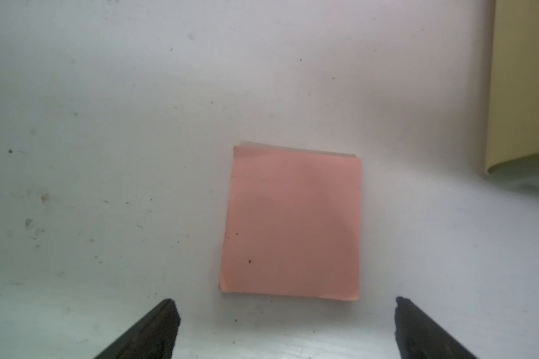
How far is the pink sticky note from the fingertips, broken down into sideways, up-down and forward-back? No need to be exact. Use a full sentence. Your fingertips get to the pink sticky note if you move the hand 0.00m to the right, 0.02m up and 0.04m forward.
